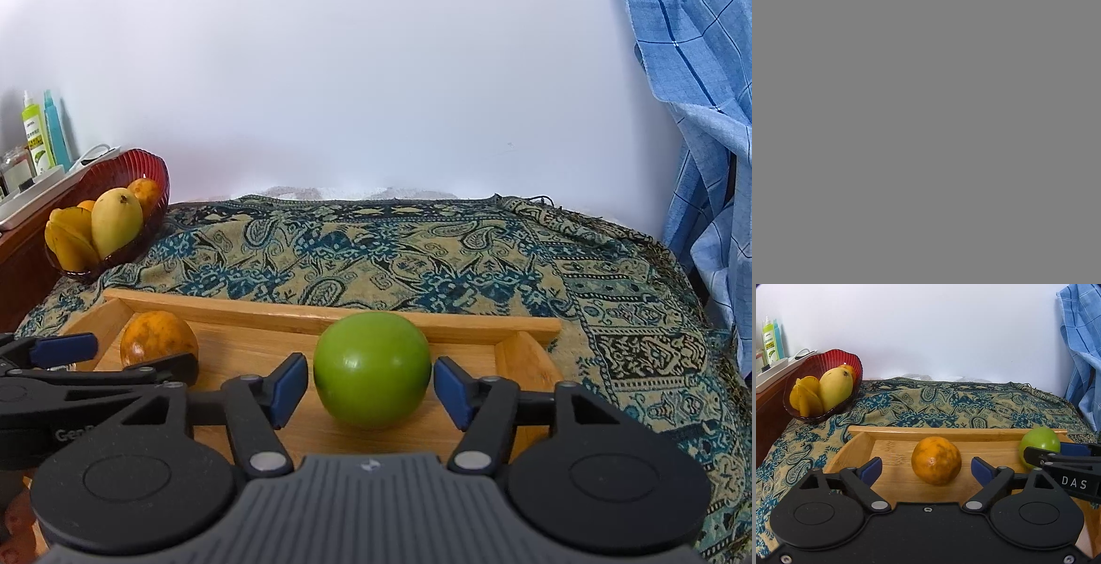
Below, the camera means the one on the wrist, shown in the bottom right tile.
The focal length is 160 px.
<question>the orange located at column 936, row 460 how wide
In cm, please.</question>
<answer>5 cm, roughly.</answer>
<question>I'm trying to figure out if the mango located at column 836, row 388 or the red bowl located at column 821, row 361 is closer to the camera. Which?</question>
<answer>That's the mango.</answer>
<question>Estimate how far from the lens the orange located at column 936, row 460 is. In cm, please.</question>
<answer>15 cm, roughly.</answer>
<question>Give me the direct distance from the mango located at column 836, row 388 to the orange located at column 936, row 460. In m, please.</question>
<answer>About 0.24 m apart.</answer>
